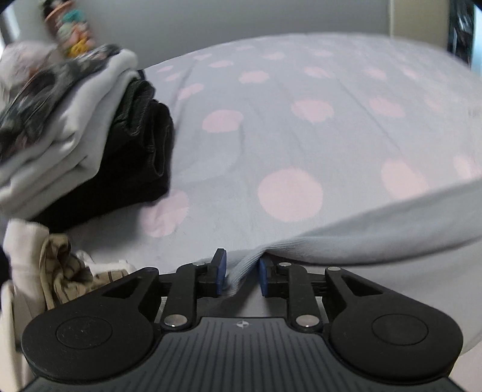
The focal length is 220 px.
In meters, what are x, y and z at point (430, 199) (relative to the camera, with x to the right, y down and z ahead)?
(0.224, -0.002, 0.197)

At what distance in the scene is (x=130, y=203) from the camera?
0.871ft

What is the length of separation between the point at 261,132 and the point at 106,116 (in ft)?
0.676

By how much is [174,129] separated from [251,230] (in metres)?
0.239

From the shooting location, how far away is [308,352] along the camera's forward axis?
4.7cm

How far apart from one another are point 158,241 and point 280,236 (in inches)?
5.11

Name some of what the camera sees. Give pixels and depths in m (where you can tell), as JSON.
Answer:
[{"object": "dotted bedspread", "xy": [301, 120], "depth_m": 0.312}, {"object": "pale blue garment", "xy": [376, 241]}]

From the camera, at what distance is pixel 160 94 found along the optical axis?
0.479m

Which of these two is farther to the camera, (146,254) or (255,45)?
(255,45)

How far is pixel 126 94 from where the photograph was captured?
0.250 meters

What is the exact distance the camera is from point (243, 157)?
0.282 metres

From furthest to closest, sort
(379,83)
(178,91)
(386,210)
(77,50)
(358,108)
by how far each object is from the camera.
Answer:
(77,50) > (178,91) > (379,83) > (358,108) > (386,210)

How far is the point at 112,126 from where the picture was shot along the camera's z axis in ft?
0.662

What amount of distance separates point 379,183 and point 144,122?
0.297 metres

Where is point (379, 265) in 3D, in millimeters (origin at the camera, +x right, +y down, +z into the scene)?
(118, 55, 161)

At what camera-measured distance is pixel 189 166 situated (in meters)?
0.291

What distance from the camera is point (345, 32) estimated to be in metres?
1.167
